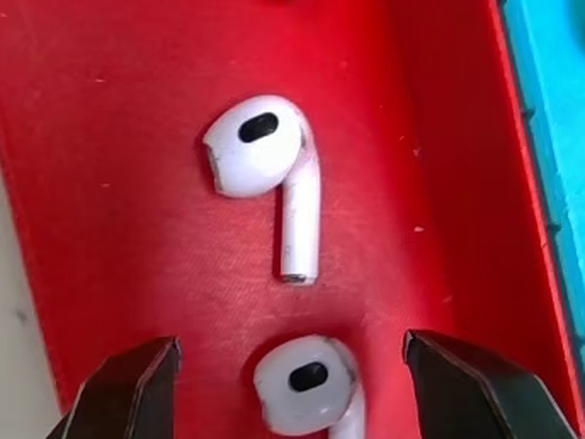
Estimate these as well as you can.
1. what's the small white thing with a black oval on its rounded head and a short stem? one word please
earbud
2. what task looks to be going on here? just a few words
picking up earbuds
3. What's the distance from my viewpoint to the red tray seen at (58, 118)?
About 116 millimetres
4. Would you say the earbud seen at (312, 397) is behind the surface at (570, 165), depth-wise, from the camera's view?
No
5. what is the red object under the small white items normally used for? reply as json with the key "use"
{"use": "holding small items"}
